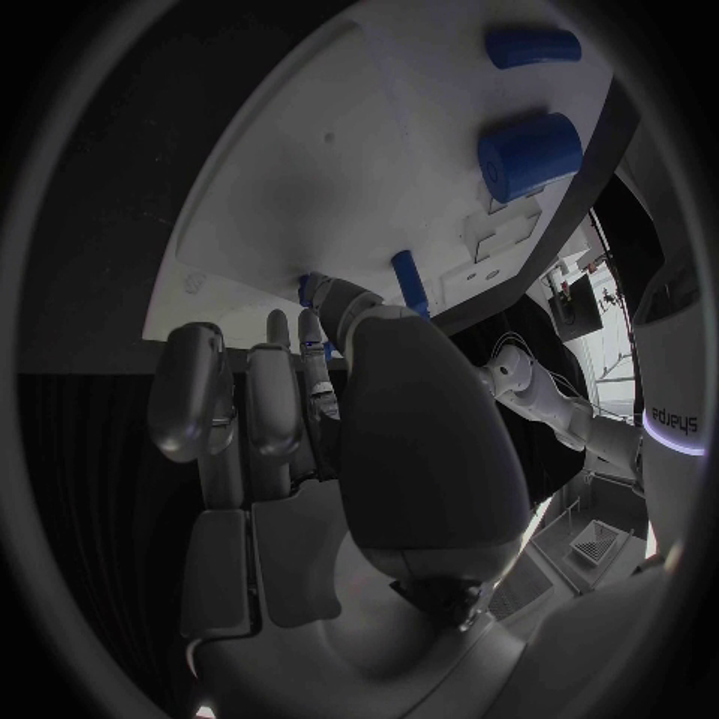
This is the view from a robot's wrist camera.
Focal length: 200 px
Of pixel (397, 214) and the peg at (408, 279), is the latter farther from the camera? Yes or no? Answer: yes
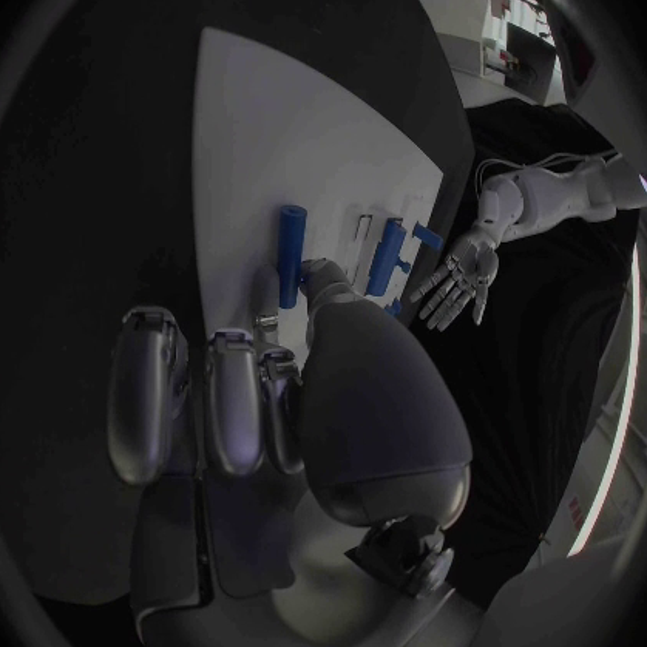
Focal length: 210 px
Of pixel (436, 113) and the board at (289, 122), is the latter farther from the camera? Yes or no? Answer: no
